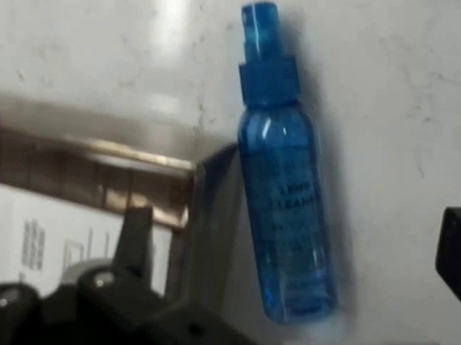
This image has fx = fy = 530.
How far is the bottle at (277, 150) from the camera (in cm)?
21.6
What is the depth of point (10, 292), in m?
0.107
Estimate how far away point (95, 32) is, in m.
0.248
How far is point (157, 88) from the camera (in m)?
0.245
